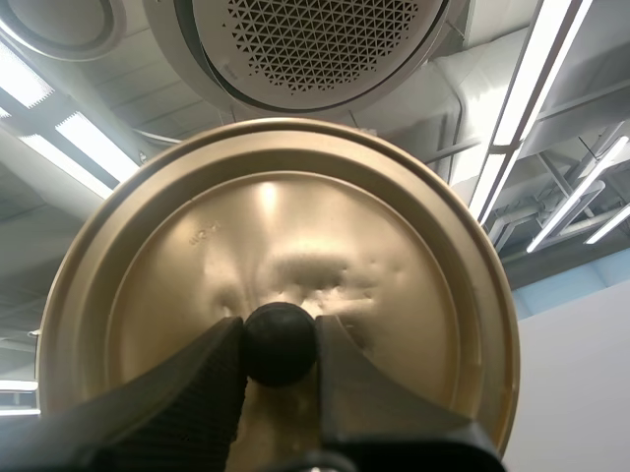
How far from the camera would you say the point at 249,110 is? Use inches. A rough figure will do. 43 in
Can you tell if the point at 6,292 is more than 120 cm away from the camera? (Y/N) Y
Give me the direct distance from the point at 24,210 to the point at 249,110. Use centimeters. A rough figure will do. 144 cm
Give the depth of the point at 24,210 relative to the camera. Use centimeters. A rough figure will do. 182 cm
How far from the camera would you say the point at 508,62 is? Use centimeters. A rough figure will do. 168 cm
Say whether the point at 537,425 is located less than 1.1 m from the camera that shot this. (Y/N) Y
